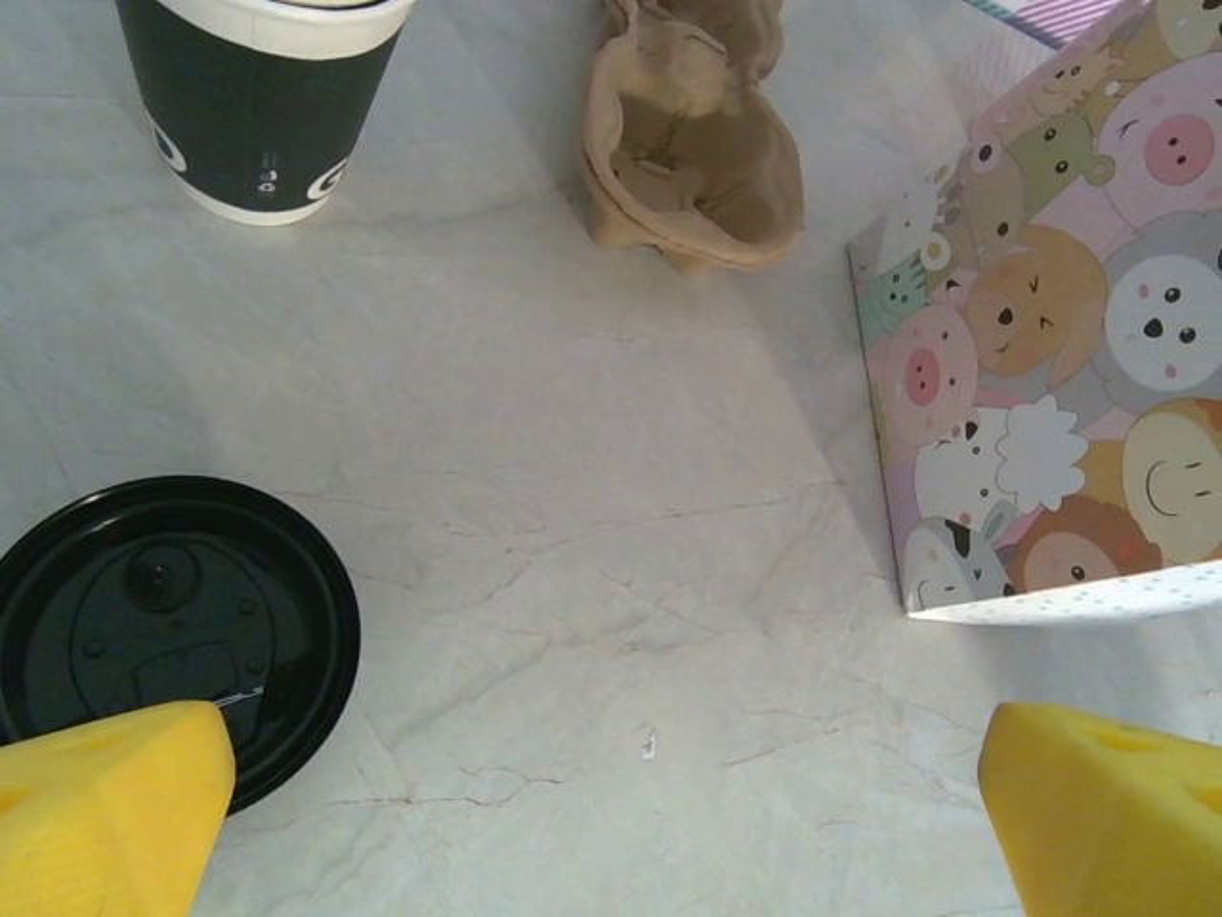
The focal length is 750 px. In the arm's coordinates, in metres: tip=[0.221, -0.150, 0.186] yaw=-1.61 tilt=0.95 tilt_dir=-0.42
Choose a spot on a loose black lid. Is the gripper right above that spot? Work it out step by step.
Loose black lid: at (163, 631)
Spot straight below the gripper: (351, 766)
Offset right in the picture: about -0.057 m
Offset up in the picture: about 0.034 m
Picture right, in the arm's axes = (cos(yaw), sin(yaw)) = (cos(-1.61), sin(-1.61)) = (-0.039, -0.999)
Picture up, in the arm's axes = (-sin(yaw), cos(yaw)) = (0.999, -0.039)
Move = offset right * picture right + offset up * picture up = -0.057 * (-0.039, -0.999) + 0.034 * (0.999, -0.039) = (0.036, 0.056) m
Goal = tip + move = (0.221, -0.150) + (0.036, 0.056) = (0.257, -0.094) m
Length of the move = sqrt(0.036^2 + 0.056^2) = 0.067 m
Lined up (within 0.02 m)? 0.067 >= 0.02, so no
